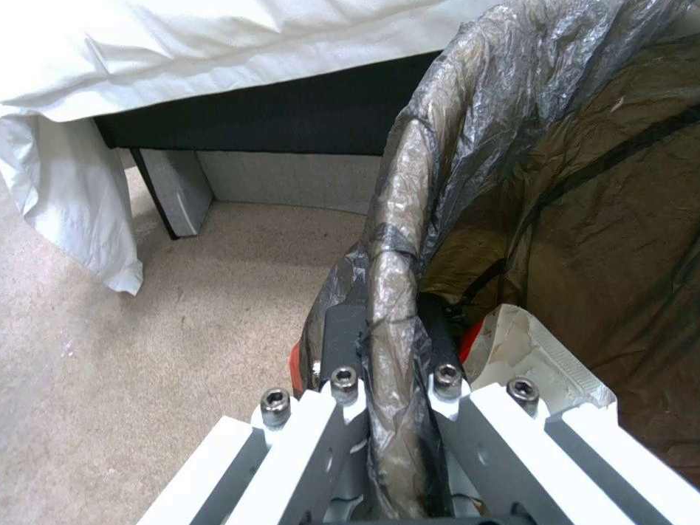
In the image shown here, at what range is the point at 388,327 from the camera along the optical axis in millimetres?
102

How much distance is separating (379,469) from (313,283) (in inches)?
22.06

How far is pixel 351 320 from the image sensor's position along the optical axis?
4.87 inches

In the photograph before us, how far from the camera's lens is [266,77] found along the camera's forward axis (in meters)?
0.427

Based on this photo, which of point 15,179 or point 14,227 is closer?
point 15,179

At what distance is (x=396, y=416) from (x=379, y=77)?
14.98 inches

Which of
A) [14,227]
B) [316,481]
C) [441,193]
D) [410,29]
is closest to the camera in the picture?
[316,481]

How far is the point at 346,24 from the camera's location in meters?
0.367

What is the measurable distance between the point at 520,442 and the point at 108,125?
2.240 feet

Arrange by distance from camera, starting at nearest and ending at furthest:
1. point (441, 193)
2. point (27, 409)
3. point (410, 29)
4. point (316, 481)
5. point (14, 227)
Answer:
point (316, 481) < point (441, 193) < point (410, 29) < point (27, 409) < point (14, 227)

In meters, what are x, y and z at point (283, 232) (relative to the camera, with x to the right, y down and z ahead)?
(-0.135, -0.046, 0.732)

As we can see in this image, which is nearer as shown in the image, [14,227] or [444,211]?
[444,211]

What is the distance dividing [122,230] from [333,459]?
26.61 inches

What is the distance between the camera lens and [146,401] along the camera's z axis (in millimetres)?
542

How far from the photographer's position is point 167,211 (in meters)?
0.695

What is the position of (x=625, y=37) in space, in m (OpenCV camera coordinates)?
(0.105, -0.064, 0.136)

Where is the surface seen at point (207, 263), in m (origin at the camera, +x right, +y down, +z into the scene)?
(-0.275, 0.002, 0.694)

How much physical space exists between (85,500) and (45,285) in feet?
1.303

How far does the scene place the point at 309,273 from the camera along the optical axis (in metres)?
0.662

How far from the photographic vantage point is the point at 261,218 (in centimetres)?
76.2

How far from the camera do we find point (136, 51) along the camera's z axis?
0.429m

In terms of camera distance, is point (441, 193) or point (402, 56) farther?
point (402, 56)

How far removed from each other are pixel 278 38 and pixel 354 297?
0.329m
